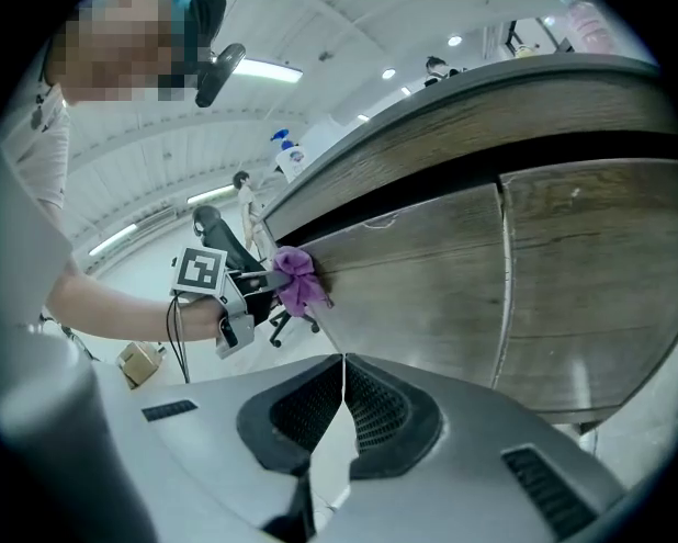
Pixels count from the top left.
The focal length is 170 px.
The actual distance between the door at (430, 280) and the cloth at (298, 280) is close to 0.22m.
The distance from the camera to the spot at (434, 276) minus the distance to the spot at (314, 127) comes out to -2.61m.
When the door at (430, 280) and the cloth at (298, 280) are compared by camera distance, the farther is the cloth.
